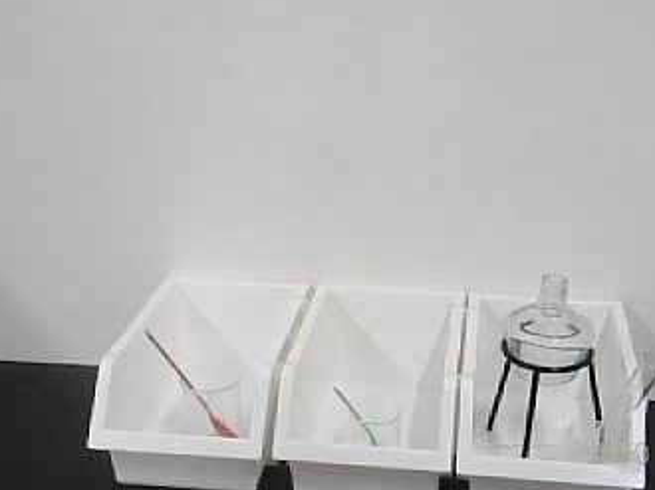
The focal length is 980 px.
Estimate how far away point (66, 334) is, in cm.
108.2
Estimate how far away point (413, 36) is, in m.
0.903
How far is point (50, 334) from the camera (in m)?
1.085
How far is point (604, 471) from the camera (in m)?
0.806
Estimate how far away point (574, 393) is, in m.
1.011
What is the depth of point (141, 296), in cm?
104.9
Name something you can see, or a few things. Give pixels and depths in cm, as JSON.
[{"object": "round glass flask", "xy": [548, 346], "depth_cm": 88.1}, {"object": "black wire tripod stand", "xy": [588, 356], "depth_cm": 97.6}]
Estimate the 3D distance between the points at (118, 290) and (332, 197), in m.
0.261
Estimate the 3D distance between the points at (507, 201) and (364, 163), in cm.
14.5
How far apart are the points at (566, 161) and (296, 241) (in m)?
0.282
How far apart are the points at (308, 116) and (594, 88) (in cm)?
27.1
